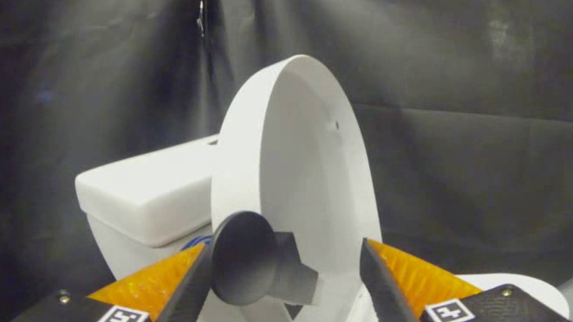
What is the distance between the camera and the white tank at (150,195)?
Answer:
0.158m
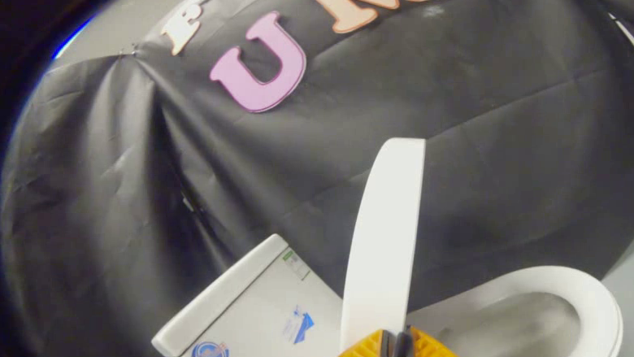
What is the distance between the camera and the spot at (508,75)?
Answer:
0.462m
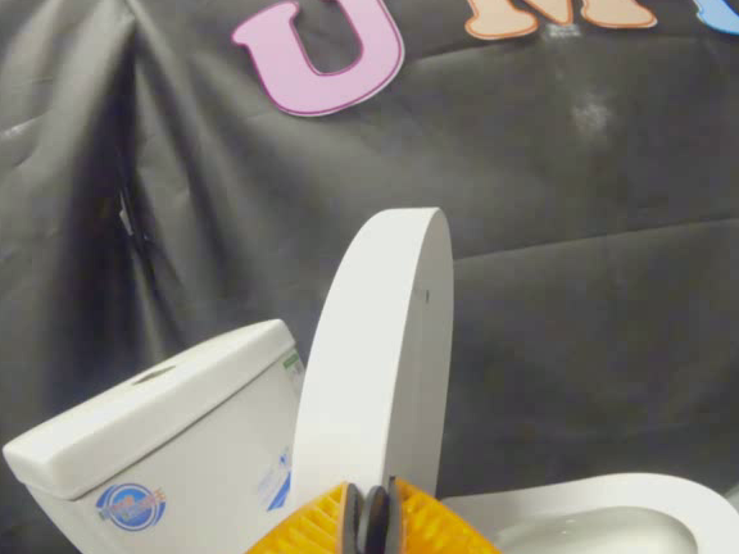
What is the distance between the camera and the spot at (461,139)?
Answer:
0.604m
